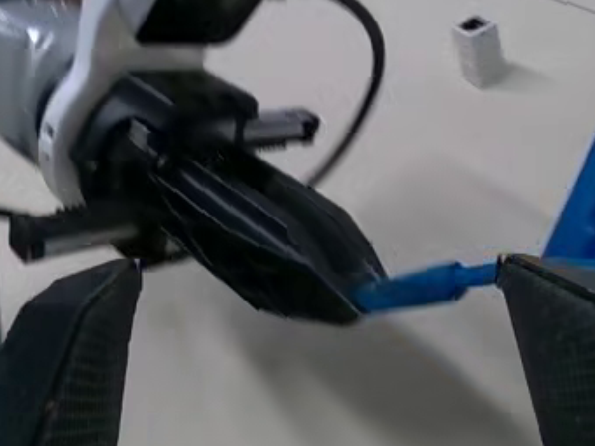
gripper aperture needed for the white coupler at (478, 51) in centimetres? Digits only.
2.4

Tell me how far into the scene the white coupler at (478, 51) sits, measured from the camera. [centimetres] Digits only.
37.4

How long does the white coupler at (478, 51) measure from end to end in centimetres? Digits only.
4.1

